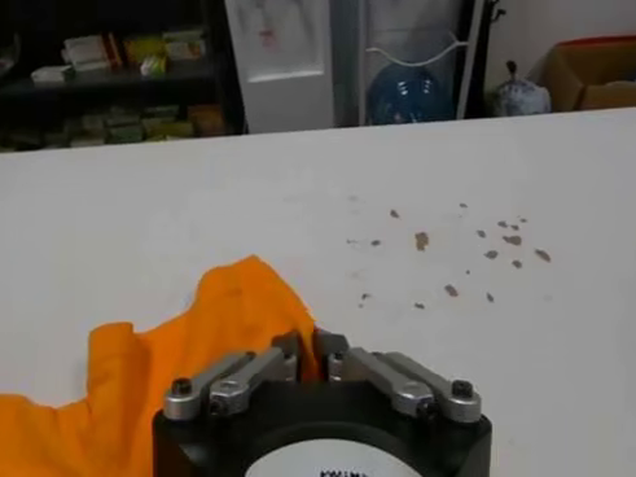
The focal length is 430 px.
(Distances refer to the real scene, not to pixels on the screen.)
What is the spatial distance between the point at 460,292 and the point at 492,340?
0.034 metres

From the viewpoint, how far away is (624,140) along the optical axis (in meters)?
0.349

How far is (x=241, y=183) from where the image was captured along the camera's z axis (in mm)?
344

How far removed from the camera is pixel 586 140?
35.3 centimetres

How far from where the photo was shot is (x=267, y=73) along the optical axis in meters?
1.354

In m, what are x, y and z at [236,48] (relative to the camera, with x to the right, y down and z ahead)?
(-0.252, -0.582, 1.294)

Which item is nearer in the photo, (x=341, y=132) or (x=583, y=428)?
(x=583, y=428)

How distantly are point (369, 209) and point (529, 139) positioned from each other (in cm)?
15.6

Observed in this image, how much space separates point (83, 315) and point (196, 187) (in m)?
0.135

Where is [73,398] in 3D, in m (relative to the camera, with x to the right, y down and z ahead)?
(-0.130, 0.085, 0.215)

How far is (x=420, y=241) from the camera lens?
0.931 feet

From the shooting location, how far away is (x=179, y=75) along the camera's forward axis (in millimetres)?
1428

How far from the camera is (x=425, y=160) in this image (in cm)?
35.1

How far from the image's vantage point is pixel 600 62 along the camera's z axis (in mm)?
1636

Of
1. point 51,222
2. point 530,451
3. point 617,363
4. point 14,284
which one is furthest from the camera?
point 51,222

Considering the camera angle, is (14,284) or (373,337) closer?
(373,337)

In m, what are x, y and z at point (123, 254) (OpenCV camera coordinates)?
(-0.138, 0.011, 0.293)

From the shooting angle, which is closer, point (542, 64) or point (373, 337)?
point (373, 337)

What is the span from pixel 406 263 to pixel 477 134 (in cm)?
16.5

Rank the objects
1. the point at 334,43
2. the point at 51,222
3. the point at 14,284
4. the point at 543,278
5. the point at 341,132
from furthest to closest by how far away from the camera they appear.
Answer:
the point at 334,43
the point at 341,132
the point at 51,222
the point at 14,284
the point at 543,278

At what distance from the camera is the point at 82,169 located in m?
0.379

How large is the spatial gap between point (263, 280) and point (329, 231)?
0.206 feet

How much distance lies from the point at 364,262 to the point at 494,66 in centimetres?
172.0
